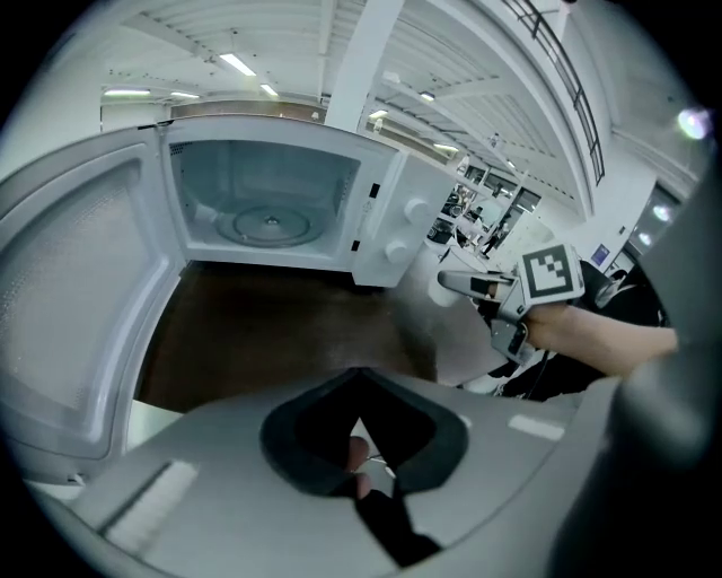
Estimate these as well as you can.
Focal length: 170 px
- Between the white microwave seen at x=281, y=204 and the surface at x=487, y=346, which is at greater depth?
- The white microwave seen at x=281, y=204
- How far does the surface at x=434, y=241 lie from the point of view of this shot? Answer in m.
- 1.952 m
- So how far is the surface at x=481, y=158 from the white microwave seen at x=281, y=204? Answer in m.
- 2.506 m
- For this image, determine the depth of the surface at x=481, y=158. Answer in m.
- 1.551 m
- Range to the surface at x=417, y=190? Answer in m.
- 0.212 m
